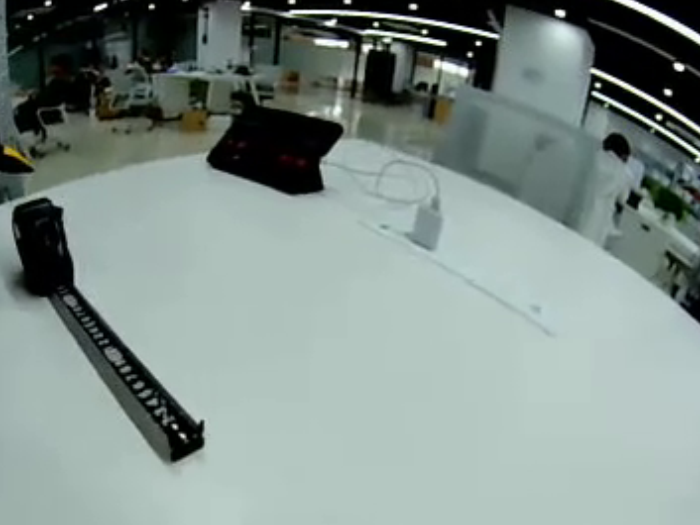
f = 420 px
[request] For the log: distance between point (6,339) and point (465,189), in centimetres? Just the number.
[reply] 87.4
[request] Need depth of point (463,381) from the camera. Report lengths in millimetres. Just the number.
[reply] 336
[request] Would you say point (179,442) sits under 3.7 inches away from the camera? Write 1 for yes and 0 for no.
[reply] 0
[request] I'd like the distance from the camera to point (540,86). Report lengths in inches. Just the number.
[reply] 166.6
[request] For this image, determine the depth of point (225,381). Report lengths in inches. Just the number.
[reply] 10.9
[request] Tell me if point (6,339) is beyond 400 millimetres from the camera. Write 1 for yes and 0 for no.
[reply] 0
